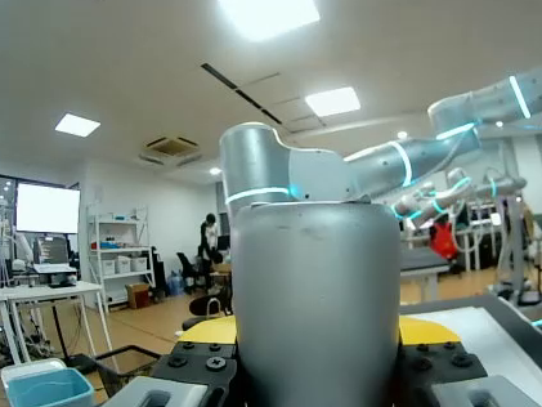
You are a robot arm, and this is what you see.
What is the depth value of the spot at pixel 413,117 in m? Digits only. -> 3.48
Is the spot at pixel 327,108 in excess of 8 metres from the lens? -> no
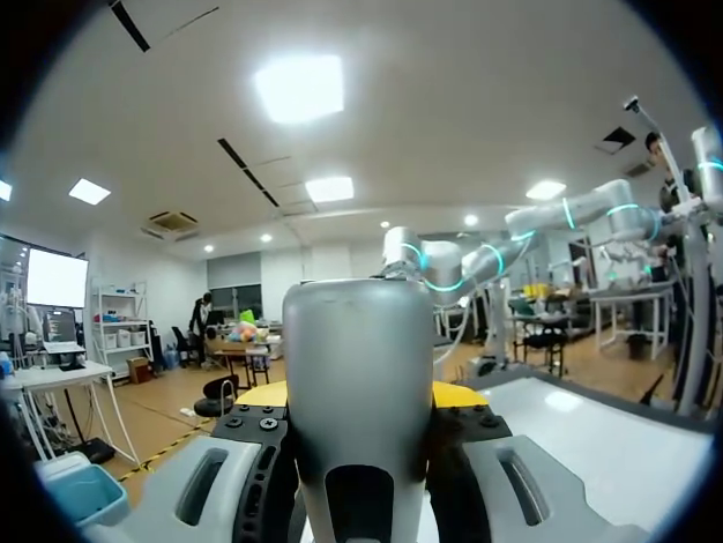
What is the depth value of the spot at pixel 396,208 in m? Digits only. -> 3.93
Is the spot at pixel 296,110 in excess of 1 metre from the lens? -> yes
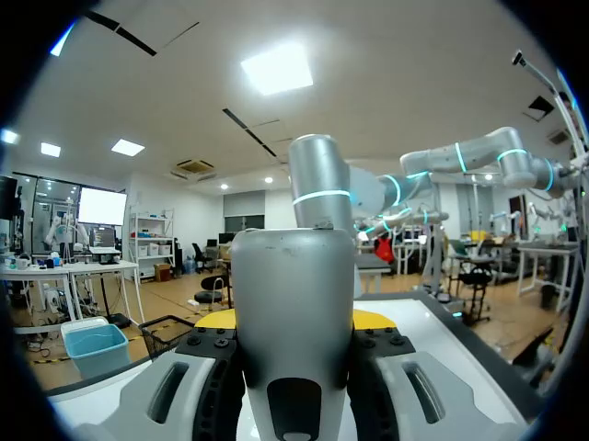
What is the depth value of the spot at pixel 191,186 in m? Digits only. -> 4.76
Is the spot at pixel 383,202 in excess of 0.6 metres from the lens? -> no
